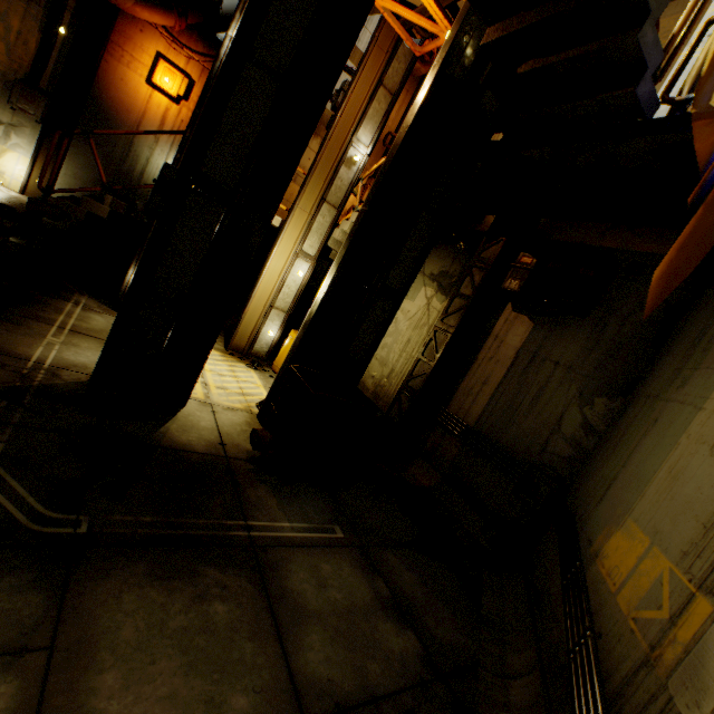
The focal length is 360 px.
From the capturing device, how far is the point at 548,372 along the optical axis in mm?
6031

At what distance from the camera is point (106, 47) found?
7992mm

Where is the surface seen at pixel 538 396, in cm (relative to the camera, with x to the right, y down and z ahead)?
(306, 67, 603)

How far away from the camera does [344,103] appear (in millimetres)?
8148

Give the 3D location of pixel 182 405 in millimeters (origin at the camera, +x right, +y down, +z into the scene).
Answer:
(-2669, 742, 5457)

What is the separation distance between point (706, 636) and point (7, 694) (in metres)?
3.86

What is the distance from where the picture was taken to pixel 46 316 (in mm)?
5980

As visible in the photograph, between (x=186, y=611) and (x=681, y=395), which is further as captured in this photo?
(x=681, y=395)

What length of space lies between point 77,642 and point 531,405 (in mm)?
6150

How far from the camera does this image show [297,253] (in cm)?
912

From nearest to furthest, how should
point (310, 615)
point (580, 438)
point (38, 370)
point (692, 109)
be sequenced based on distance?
point (310, 615) < point (692, 109) < point (38, 370) < point (580, 438)

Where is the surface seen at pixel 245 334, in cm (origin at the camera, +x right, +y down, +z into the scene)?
(-289, -59, 928)

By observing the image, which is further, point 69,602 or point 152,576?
point 152,576

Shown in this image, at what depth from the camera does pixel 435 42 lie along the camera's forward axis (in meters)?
7.47

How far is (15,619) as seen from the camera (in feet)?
7.11

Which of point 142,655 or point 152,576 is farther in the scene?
point 152,576

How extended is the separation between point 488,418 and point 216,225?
5453 millimetres

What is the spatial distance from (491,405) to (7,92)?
11929 mm

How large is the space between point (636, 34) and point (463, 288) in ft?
13.9

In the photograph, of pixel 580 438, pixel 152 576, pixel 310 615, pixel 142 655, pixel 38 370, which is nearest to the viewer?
pixel 142 655

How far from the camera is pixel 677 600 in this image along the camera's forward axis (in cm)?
238

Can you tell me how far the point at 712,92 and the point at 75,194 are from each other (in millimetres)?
11734

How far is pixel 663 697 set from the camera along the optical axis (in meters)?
2.10
